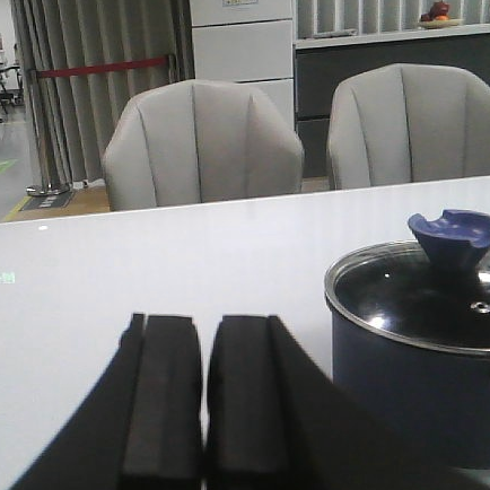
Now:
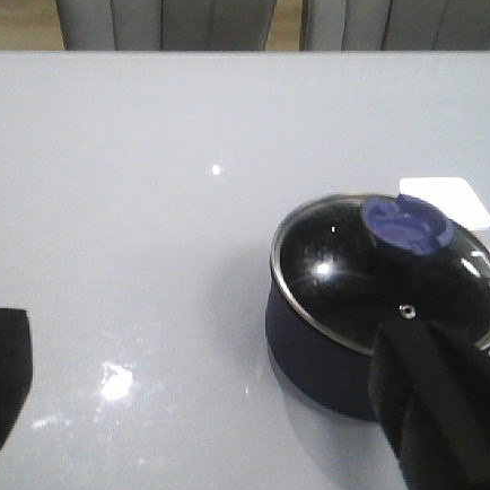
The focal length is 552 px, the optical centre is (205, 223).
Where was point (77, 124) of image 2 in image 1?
[127, 255]
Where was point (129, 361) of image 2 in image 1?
hidden
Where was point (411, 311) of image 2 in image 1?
[485, 307]
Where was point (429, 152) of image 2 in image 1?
hidden
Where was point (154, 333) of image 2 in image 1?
hidden
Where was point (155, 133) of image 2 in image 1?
[201, 254]
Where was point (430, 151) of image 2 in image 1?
hidden
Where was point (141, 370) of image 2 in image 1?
hidden
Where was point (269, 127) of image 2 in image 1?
[310, 239]
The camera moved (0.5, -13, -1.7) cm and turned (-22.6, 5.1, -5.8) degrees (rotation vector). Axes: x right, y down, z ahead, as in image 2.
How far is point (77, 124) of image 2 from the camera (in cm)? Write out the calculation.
Same point in image 1: (127, 255)
Lens distortion: small
Corrected for the turn = (127, 255) rotated by (22.6, -5.1, 5.8) degrees = (78, 17)
Disparity in y = 17 - 124 = -107 px
Pixels from centre = 17 - 223 = -206 px
Depth = (focal length * move down - pixels from centre * move ahead) / disparity = (552 * (-13) - (-206) * (-1.7)) / (-107) = (-7176 - 350.2) / (-107) = -7526.2 / (-107) = 70.3 cm
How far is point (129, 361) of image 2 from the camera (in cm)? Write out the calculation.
Same point in image 1: hidden, so can't triangulate
Depth: about 44.8 cm
